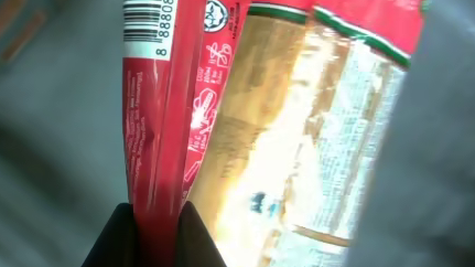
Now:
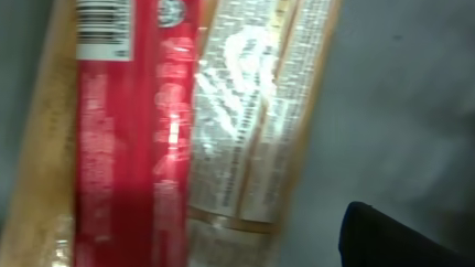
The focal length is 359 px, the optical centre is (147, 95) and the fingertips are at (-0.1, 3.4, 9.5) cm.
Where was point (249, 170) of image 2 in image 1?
[342, 203]
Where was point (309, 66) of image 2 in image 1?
[379, 138]
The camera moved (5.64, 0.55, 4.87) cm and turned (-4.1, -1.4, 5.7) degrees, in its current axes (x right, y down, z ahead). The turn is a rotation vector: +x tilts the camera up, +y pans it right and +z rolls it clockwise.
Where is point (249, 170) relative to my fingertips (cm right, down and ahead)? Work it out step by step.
Same point in image 1: (342, 203)
Lens distortion: small
Corrected for the turn = (342, 203) rotated by (4.1, 1.4, -5.7) degrees = (359, 157)
Disparity in x = 359 − 249 = 110 px
Pixels from centre = 359 − 147 = 212 px
Depth = (focal length × move right − pixels from centre × move ahead) / disparity = (359 × 5.64 − 212 × 4.87) / 110 = (2024.76 − 1032.44) / 110 = 992.32 / 110 = 9.0 cm
Right of the camera = (x − centre x) × depth / focal length = (249 − 147) × 9.0 / 359 = 2.6 cm
Down from the camera = (y − centre y) × depth / focal length = (170 − 95) × 9.0 / 359 = 1.9 cm
Offset = (right, down, depth) − fingertips = (2.6, 1.9, 9.0) − (-0.1, 3.4, 9.5) = (2.7, -1.5, -0.5) cm
Between the fingers? maybe
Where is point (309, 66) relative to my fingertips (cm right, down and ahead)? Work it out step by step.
Same point in image 1: (379, 138)
Lens distortion: small
Corrected for the turn = (379, 138) rotated by (4.1, 1.4, -5.7) degrees = (393, 89)
Disparity in x = 393 − 309 = 84 px
Pixels from centre = 393 − 147 = 246 px
Depth = (focal length × move right − pixels from centre × move ahead) / disparity = (359 × 5.64 − 246 × 4.87) / 84 = (2024.76 − 1198.02) / 84 = 826.74 / 84 = 9.8 cm
Right of the camera = (x − centre x) × depth / focal length = (309 − 147) × 9.8 / 359 = 4.4 cm
Down from the camera = (y − centre y) × depth / focal length = (66 − 95) × 9.8 / 359 = -0.8 cm
Offset = (right, down, depth) − fingertips = (4.4, -0.8, 9.8) − (-0.1, 3.4, 9.5) = (4.5, -4.2, 0.3) cm
Between the fingers? no
